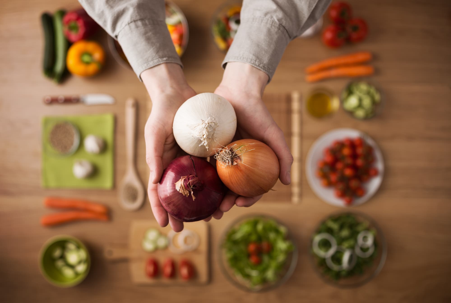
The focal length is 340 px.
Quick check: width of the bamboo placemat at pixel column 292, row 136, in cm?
The bamboo placemat at pixel column 292, row 136: about 40.8 cm.

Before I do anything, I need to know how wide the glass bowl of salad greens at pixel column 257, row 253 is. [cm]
About 20.7 cm.

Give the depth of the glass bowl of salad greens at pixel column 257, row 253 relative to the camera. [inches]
35.3 in.

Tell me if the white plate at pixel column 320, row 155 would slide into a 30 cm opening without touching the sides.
Yes

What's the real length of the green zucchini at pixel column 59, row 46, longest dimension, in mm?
Maybe 194 mm.

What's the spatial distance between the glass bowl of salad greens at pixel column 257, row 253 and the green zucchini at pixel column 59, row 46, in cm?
I'd say 76.7 cm.

